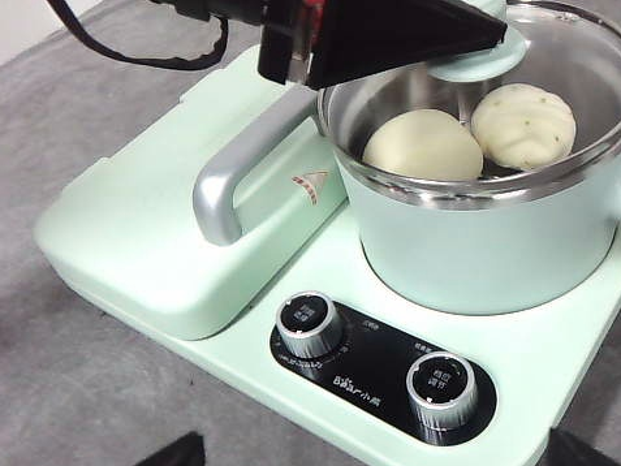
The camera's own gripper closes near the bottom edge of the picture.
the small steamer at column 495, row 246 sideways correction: 5.6 centimetres right
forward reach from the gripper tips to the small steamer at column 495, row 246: 16.4 centimetres
